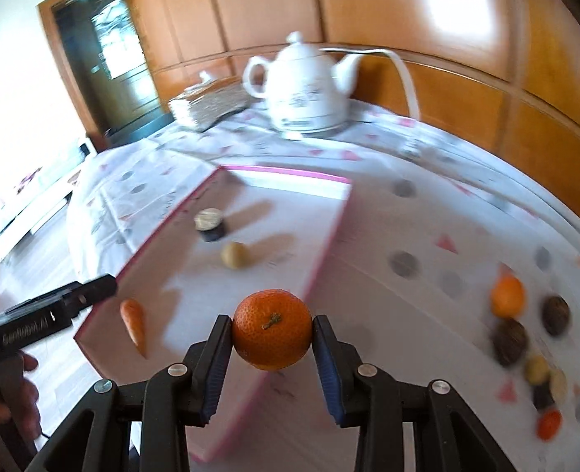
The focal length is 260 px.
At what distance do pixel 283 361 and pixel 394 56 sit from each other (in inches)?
16.82

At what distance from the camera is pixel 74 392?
0.571 meters

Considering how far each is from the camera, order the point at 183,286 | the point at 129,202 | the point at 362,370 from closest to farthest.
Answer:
the point at 362,370
the point at 183,286
the point at 129,202

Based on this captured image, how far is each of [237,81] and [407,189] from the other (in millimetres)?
499

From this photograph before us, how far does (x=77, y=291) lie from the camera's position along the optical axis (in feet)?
0.400

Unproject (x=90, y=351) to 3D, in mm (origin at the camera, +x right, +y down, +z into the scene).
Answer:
(-196, 111, 174)

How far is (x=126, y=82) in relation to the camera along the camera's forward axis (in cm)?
274.8

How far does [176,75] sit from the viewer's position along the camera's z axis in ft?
3.058

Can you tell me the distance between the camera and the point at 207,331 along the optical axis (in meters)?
0.199

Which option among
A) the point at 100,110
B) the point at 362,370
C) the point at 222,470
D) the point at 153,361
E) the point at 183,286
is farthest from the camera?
the point at 100,110

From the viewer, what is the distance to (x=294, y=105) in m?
0.385

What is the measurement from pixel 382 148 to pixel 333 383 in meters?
0.379

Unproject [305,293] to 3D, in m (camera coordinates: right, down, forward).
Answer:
(0.012, 0.042, 0.185)

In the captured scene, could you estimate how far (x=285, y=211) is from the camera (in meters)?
0.291

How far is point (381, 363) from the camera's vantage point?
0.548ft

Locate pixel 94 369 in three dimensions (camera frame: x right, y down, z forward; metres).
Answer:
(-0.162, 0.109, 0.144)

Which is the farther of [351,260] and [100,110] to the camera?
[100,110]

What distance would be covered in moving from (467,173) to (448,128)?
10.4 centimetres

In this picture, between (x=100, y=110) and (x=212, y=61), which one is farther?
(x=100, y=110)

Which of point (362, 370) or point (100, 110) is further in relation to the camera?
point (100, 110)

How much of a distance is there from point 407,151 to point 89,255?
0.510 meters

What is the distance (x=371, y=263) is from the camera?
9.05 inches

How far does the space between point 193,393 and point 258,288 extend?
16.1cm
